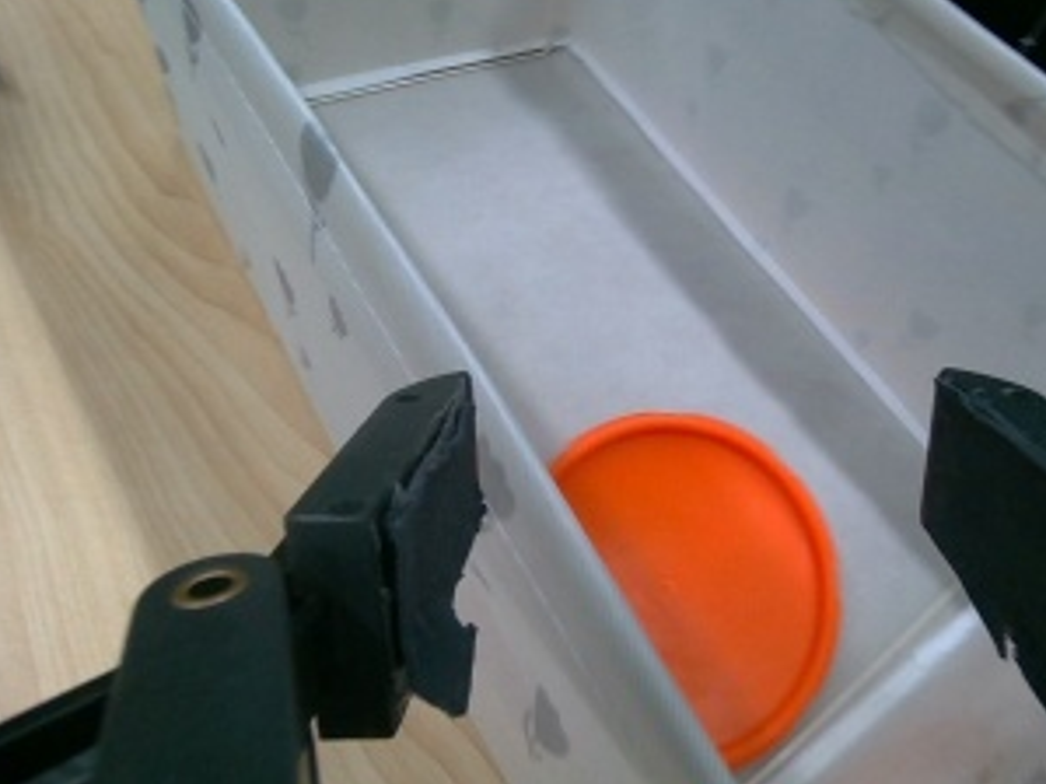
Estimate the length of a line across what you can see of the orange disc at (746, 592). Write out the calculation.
True size ≈ 14.3 cm
Endpoints: (637, 413), (810, 697)
Size in the image = √((810 − 637)² + (697 − 413)²) = 333 px
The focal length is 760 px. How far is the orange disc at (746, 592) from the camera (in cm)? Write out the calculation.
Distance from the camera = focal length × true size ÷ size in the image = 760 × 14.3 ÷ 333 = 32.6 cm
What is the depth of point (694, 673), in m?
0.316
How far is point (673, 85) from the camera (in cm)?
48.0
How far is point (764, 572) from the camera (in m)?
0.344
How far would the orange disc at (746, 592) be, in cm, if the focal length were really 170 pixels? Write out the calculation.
Distance from the camera = focal length × true size ÷ size in the image = 170 × 14.3 ÷ 333 = 7.3 cm
